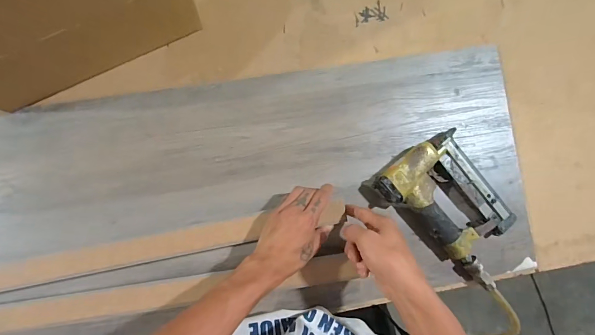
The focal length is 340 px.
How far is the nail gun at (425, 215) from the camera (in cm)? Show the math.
Edge pixels: (387, 163), (481, 276)
Physical size: about 22.7 cm
Size in the image = sqrt((481 - 387)^2 + (276 - 163)^2) = 147 px
Depth = focal length * physical size / size in the image = 340 * 22.7 / 147 = 52.5 cm
